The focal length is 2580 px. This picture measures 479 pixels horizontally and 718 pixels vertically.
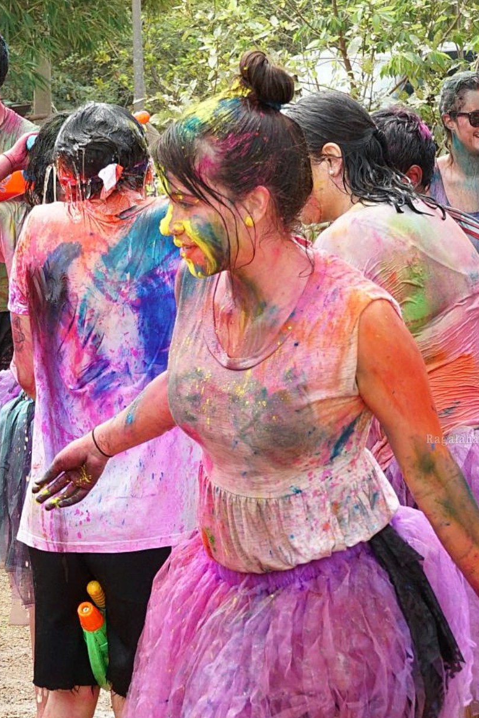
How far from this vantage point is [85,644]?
5968mm

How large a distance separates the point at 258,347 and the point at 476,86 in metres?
5.23

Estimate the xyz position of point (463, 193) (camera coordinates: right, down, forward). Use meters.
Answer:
(0.84, -0.62, 9.70)

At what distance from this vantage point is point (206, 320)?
467 cm

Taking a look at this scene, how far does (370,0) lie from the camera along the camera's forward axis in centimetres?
1851

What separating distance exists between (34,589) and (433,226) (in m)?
1.36

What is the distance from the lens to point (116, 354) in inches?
230

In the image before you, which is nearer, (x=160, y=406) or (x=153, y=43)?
(x=160, y=406)

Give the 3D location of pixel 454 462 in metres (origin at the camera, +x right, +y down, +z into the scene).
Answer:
(0.37, 0.18, 4.46)

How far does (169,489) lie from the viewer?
588cm

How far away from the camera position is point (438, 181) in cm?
960

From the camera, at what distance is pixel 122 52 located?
153 feet

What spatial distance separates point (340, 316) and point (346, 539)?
0.39 m

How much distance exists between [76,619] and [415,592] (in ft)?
5.57

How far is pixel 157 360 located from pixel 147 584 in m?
0.51

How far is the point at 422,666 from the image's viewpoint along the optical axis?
4.32 meters

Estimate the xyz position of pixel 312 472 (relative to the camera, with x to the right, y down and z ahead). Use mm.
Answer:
(124, 193, 4400)

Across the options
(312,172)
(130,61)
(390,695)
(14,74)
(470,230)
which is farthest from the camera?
(130,61)

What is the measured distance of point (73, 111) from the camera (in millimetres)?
6107

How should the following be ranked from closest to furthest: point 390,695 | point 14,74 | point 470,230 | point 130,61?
point 390,695 → point 470,230 → point 14,74 → point 130,61

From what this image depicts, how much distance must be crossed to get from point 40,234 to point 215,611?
1619 millimetres

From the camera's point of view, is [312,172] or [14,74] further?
[14,74]

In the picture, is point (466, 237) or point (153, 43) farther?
point (153, 43)
